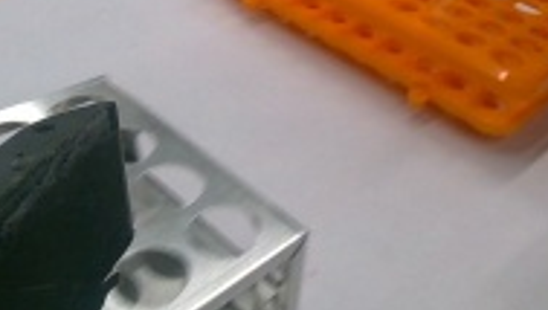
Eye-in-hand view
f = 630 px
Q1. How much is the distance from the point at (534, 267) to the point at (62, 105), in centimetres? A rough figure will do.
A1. 20cm

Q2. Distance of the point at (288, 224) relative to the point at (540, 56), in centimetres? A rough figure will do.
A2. 20cm

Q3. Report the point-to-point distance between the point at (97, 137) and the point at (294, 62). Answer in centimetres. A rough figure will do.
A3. 30cm

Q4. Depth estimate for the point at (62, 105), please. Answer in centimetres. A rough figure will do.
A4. 21cm

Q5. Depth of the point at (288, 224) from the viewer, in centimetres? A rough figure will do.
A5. 18cm

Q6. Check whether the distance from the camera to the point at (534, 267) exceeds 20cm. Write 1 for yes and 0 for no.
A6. 1

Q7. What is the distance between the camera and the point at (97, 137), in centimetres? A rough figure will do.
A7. 9cm

